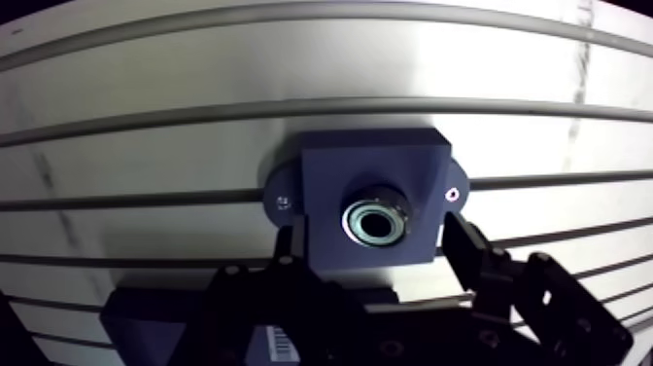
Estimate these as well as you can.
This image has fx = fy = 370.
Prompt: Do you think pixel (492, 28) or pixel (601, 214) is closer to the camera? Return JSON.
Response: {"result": "pixel (492, 28)"}

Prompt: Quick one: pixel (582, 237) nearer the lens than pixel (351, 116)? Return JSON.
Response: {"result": false}

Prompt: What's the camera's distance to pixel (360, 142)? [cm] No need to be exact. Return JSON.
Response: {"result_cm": 18}

